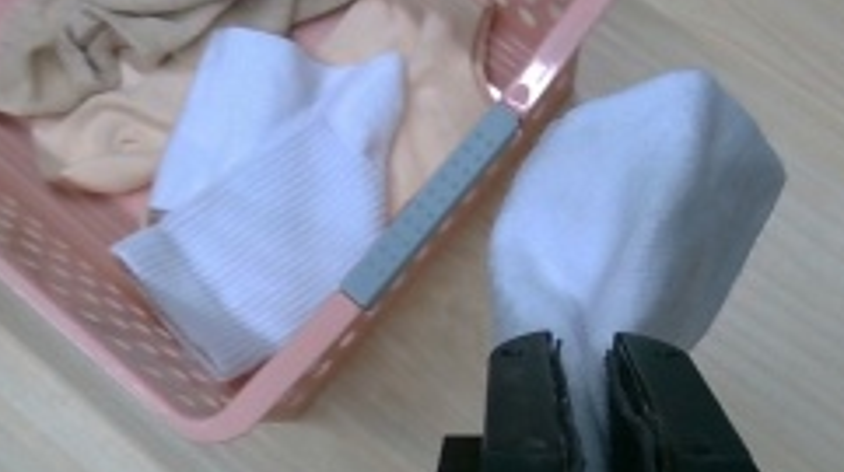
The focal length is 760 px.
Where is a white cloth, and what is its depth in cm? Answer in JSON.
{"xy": [267, 190], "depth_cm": 30.1}
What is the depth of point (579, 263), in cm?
11.0
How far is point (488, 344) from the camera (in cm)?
31.5
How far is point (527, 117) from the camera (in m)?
0.24
